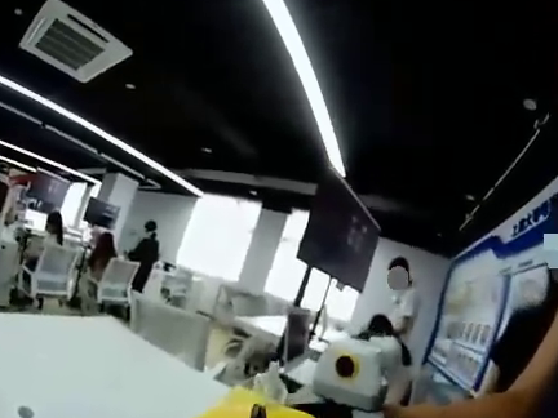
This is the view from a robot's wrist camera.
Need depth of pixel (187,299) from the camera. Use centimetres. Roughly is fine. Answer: Estimated at 426 centimetres.
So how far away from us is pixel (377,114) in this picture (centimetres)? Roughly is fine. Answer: Maybe 231 centimetres.
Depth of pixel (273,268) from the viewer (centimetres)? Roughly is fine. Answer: 488 centimetres.
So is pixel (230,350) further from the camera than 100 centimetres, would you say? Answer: yes
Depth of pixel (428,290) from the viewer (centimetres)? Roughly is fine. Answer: The camera is 379 centimetres from pixel (428,290).
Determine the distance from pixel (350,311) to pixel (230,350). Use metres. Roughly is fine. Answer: It's about 2.46 metres.
